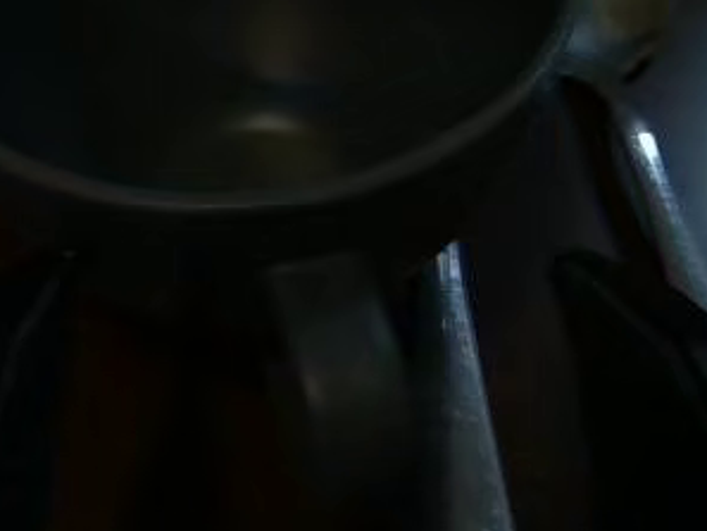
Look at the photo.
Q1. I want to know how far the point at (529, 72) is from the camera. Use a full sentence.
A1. The depth of the point at (529, 72) is 5.1 inches.

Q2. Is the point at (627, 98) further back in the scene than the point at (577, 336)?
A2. Yep.

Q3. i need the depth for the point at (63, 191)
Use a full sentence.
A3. The picture puts the point at (63, 191) at a depth of 4.6 inches.

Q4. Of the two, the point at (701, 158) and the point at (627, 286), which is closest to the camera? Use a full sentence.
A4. Weighing the point at (701, 158) against the point at (627, 286) for camera distance, the nearer is the point at (627, 286).

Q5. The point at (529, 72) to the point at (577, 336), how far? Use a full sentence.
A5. The straight-line distance between the point at (529, 72) and the point at (577, 336) is 1.7 inches.

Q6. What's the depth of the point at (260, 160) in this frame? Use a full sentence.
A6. The scene depth at the point at (260, 160) is 7.4 inches.

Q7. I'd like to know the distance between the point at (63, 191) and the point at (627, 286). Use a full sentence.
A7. The estimated distance from the point at (627, 286) to the point at (63, 191) is 2.6 inches.

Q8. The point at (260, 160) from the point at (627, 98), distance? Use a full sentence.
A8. The point at (260, 160) and the point at (627, 98) sit about 3.2 inches from each other.

